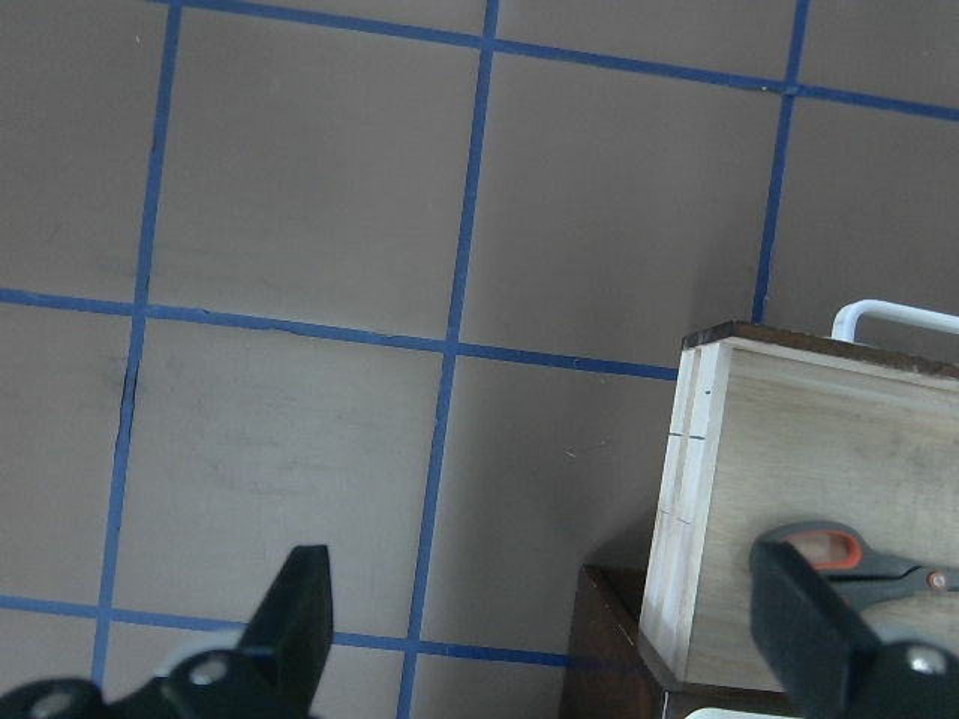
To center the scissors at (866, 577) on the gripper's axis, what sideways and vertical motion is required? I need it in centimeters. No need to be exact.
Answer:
right 23 cm and down 11 cm
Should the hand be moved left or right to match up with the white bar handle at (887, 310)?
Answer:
right
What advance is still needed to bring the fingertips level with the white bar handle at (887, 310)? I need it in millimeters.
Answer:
279 mm
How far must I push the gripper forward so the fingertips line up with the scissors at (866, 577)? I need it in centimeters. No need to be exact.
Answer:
26 cm
